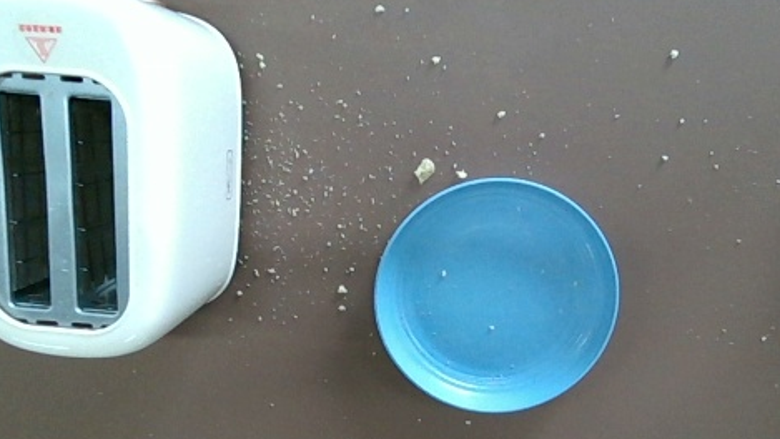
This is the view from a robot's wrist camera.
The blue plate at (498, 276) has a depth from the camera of 53.7 cm.
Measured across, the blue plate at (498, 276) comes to 19.7 cm.
